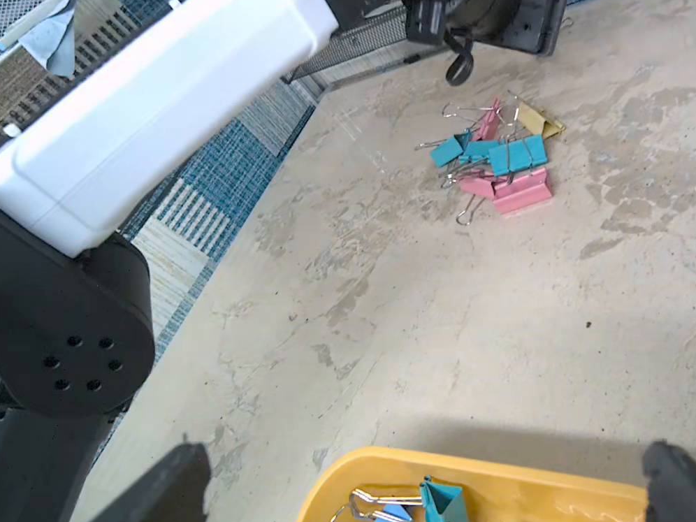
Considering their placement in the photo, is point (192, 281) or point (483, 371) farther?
point (192, 281)

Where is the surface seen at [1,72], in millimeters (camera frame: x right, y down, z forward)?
(-427, -225, 652)

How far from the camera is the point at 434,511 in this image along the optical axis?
0.913 ft

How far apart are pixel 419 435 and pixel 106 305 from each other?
22.9 cm

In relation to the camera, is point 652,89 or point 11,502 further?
point 652,89

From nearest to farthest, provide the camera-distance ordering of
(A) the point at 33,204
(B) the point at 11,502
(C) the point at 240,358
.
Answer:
1. (A) the point at 33,204
2. (B) the point at 11,502
3. (C) the point at 240,358

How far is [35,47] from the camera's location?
0.575 metres

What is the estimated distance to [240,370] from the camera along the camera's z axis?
0.578m

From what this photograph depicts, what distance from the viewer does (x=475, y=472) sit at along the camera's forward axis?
254 mm

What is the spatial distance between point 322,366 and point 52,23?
1.577 ft

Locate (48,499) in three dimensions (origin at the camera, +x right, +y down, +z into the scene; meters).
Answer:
(-0.165, 0.123, 0.315)

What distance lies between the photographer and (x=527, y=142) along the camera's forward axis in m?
0.419

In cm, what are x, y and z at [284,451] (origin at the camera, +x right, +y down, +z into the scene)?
(-5.2, 15.8, 46.2)

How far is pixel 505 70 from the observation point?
547mm

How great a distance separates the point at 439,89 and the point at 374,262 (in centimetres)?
26.7

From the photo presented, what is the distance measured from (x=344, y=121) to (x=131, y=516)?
2.402 feet

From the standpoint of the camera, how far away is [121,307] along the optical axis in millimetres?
271

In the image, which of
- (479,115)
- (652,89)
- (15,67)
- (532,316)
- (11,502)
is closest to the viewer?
(11,502)

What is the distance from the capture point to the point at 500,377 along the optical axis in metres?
0.346

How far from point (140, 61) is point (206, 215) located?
1.957 ft

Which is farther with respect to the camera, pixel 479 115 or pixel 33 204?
pixel 479 115

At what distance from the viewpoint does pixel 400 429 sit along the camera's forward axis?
0.385 metres

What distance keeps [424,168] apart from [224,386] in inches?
12.85
